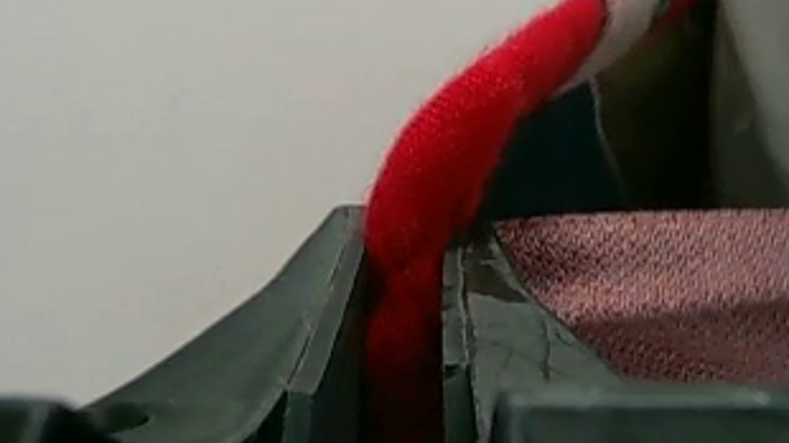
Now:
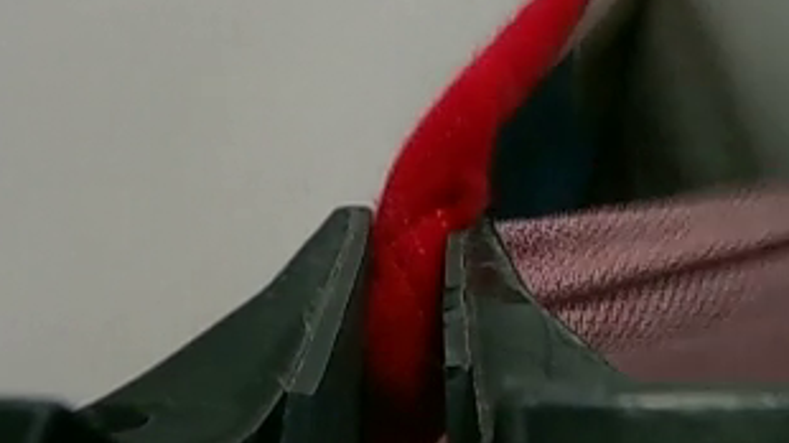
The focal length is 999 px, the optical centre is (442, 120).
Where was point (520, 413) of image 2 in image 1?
on the gripper
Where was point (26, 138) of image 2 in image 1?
hidden
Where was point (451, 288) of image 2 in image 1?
on the gripper
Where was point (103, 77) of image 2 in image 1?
hidden
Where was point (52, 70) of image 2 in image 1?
hidden
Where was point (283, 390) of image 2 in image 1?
on the gripper
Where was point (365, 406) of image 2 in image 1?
on the gripper
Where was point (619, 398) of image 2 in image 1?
on the gripper
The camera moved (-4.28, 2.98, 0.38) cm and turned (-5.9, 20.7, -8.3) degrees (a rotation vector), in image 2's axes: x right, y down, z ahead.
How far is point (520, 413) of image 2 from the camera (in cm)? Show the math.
Same point in image 1: it moves with the camera, so can't triangulate
Depth by eye ~ 3.6 cm
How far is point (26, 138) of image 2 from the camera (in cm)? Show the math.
Same point in image 1: hidden, so can't triangulate
Depth by eye ~ 61.1 cm
